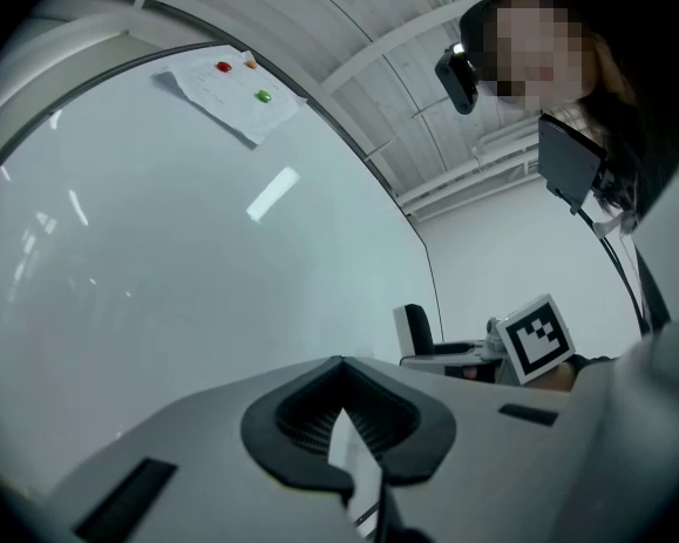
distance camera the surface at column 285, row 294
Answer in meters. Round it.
0.19 m.

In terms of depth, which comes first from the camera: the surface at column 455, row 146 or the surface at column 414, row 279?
The surface at column 414, row 279 is closer to the camera.

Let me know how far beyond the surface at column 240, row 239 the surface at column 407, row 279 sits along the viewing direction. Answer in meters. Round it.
Estimated 0.36 m.

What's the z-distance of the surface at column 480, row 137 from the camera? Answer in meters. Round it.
1.23 m.

